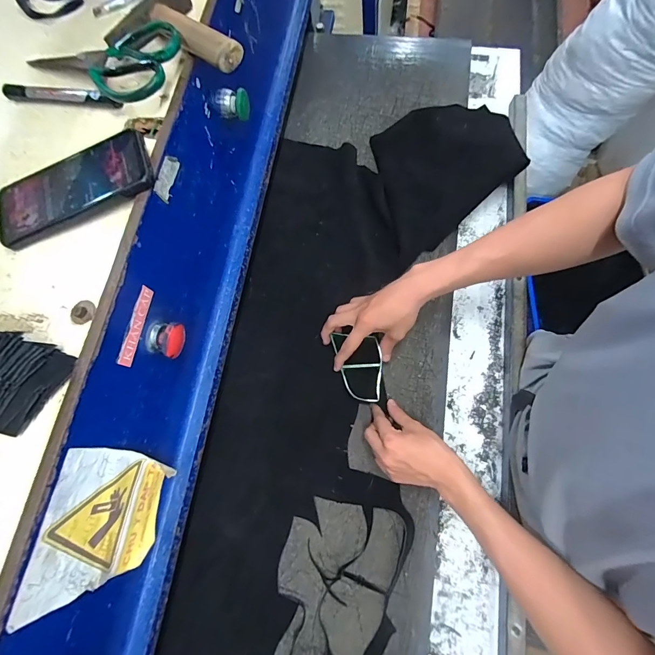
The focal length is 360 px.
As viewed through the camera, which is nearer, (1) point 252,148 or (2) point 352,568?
(2) point 352,568

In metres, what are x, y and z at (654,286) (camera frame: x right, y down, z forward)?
(0.252, -0.031, 0.275)

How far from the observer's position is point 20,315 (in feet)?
1.083

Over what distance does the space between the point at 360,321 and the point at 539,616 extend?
0.358 metres

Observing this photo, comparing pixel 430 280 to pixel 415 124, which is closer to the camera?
pixel 430 280

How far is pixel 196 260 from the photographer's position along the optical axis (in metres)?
0.448

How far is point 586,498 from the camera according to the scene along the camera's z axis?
307 millimetres

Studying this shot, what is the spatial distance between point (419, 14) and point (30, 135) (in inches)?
97.73

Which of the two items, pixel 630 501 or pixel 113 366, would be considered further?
pixel 113 366

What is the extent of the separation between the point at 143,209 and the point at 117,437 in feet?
0.725

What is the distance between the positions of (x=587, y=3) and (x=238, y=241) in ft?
8.187

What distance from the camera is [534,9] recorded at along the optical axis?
192.5cm

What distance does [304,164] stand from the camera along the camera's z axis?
0.691 meters

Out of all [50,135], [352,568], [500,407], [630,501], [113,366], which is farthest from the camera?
[500,407]

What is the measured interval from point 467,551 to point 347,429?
24.0cm

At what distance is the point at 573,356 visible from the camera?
36.0cm

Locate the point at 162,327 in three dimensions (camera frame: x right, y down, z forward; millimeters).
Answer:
(-178, 0, 384)

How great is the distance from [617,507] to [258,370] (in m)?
0.441

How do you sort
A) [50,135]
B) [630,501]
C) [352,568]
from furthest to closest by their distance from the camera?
[352,568]
[50,135]
[630,501]

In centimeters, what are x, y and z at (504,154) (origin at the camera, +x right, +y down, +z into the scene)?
(30.9, -30.1, 62.0)

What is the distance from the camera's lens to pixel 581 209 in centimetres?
37.5

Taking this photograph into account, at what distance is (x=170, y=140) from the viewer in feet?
1.220

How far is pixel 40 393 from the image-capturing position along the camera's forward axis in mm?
294
